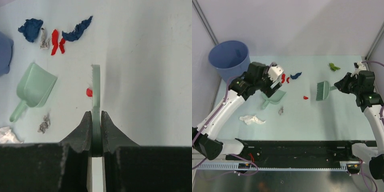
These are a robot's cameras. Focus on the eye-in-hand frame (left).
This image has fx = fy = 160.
Question: How much distance lies between the grey wad at x=44, y=124 and the white wad at x=5, y=134, point to point? No need to be exact.
Answer: 19 cm

Question: how far away is the white wad at x=5, y=134 from the camera in this shot
No need to be exact.
Answer: 57 cm

Question: What's the distance from my viewpoint to the grey wad at x=44, y=124? No need to be exact.
Answer: 49 cm

Question: Camera distance of pixel x=109, y=60? No need to be exact.
Answer: 41 cm

Question: Range to pixel x=109, y=73? No need to be exact.
Answer: 41 cm

Question: What depth would a depth sensor at the camera report for pixel x=81, y=131? No need to be exact.
Answer: 10 cm

Question: Which lies at a shorter distance from the camera: pixel x=119, y=161 or pixel x=169, y=6?
Answer: pixel x=119, y=161

Question: What's the distance from my viewpoint to pixel x=141, y=117? No need to be exact.
Answer: 36 cm

